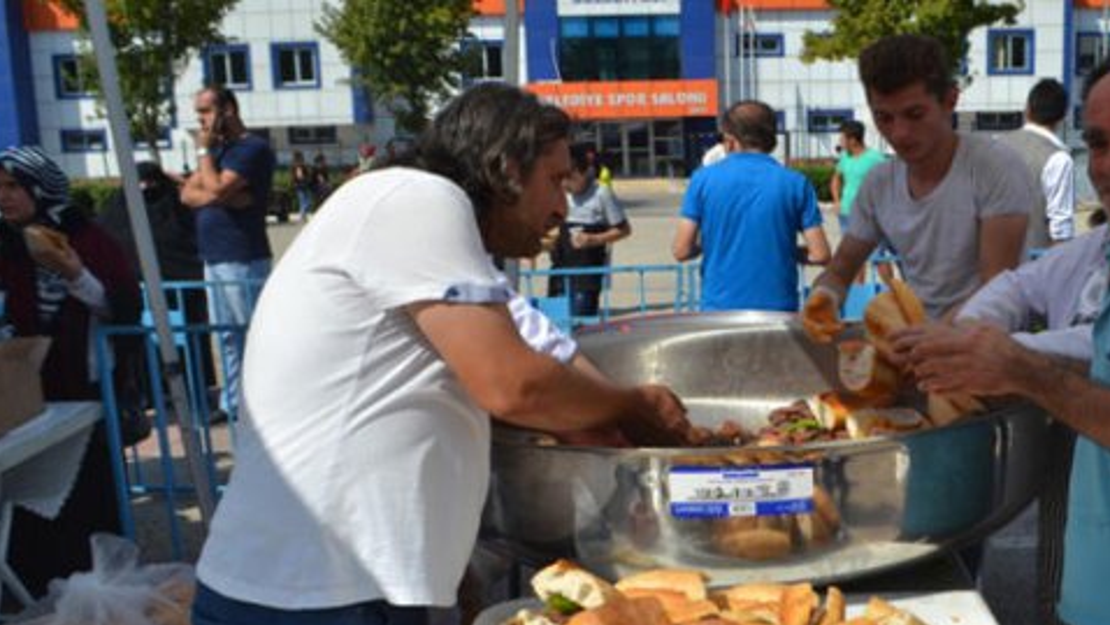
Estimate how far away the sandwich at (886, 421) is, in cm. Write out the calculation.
Edges: (845, 426), (926, 418)
Real size: about 13.3 cm
Size in pixels = sqrt((926 - 845)^2 + (426 - 418)^2) = 81 px
Focal length: about 1260 px
Depth = focal length * real size / size in pixels = 1260 * 13.3 / 81 = 206.9 cm
